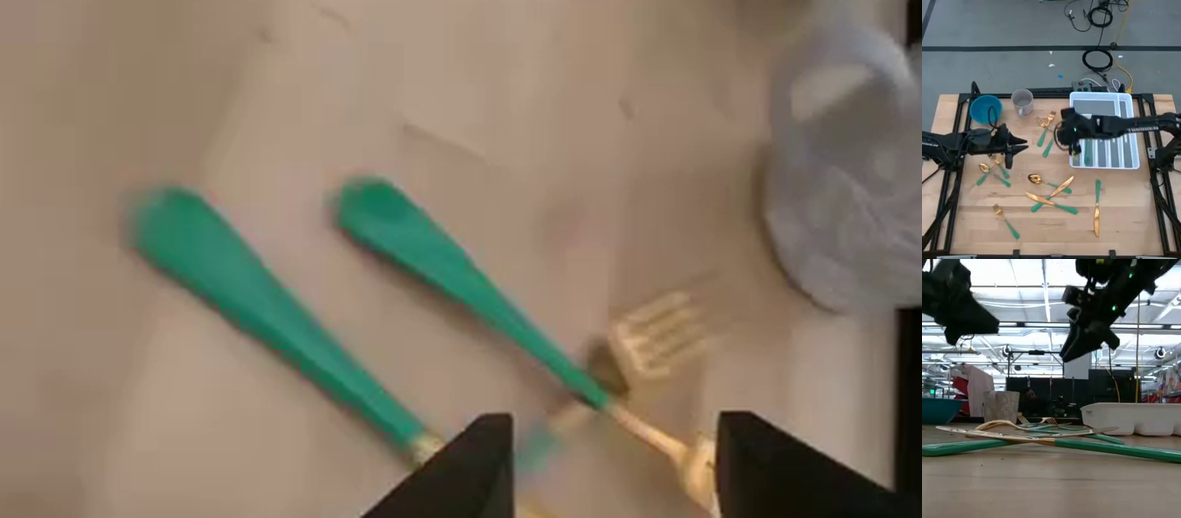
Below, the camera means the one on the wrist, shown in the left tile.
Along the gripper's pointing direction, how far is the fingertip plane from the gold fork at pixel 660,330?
Around 19.2 cm to go.
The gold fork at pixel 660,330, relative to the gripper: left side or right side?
The gold fork at pixel 660,330? right.
